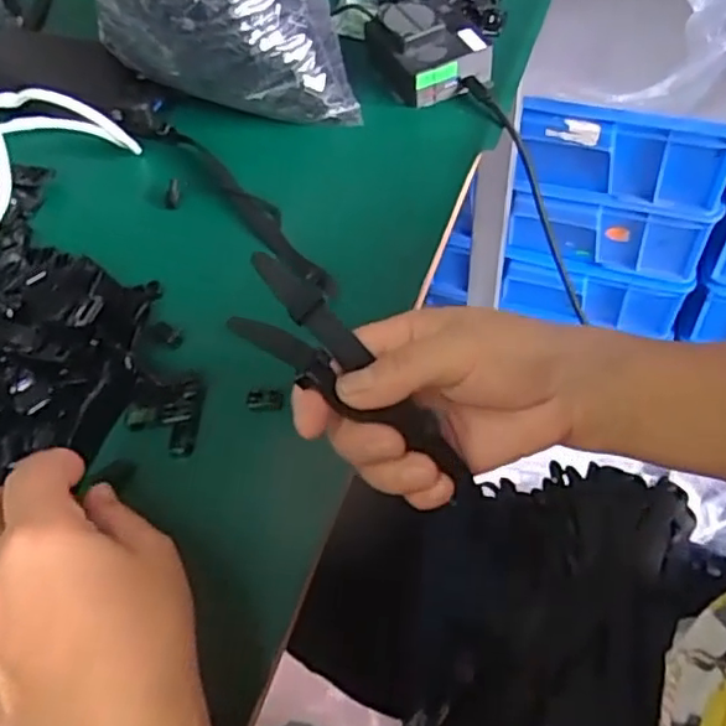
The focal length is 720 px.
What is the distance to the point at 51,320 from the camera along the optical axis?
394 millimetres

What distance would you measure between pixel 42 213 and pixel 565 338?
0.343 m

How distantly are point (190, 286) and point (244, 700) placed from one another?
0.718 ft

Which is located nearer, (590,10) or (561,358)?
(561,358)

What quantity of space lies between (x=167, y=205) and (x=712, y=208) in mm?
662

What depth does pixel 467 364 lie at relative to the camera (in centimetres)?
29.0

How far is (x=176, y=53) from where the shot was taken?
445mm

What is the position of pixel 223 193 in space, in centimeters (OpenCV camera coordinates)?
(-9.0, -11.5, 46.9)

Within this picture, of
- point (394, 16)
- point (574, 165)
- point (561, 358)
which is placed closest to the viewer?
point (561, 358)

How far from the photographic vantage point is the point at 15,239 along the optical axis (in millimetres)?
452

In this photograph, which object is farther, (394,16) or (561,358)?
(394,16)

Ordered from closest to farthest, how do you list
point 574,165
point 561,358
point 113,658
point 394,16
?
point 113,658 < point 561,358 < point 394,16 < point 574,165

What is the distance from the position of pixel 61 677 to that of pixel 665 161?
76.8cm

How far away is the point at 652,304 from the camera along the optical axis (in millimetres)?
1013

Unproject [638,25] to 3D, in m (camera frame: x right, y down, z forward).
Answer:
(0.390, -0.479, 0.918)

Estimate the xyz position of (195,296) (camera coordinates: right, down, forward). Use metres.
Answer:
(-0.096, -0.044, 0.430)

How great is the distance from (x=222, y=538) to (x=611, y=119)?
0.635 meters

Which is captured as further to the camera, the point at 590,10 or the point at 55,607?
the point at 590,10

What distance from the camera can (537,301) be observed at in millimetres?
1106

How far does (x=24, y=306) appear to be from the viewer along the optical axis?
40.2 cm

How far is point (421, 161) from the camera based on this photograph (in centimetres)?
51.8

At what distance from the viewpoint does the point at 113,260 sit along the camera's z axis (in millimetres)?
448

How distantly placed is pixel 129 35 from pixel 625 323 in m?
0.830
